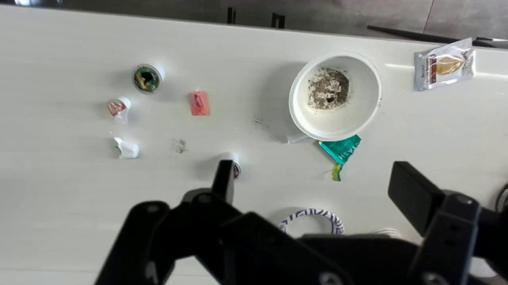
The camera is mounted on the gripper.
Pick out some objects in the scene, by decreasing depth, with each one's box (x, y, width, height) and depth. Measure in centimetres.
1. purple patterned tape roll: [279, 208, 65, 26], 62.6 cm
2. green tea packet: [318, 135, 43, 46], 57.5 cm
3. white bowl: [289, 52, 93, 89], 52.9 cm
4. pink packet: [190, 91, 20, 25], 52.5 cm
5. silver snack packet: [414, 38, 62, 53], 50.2 cm
6. small open can: [133, 64, 32, 31], 46.9 cm

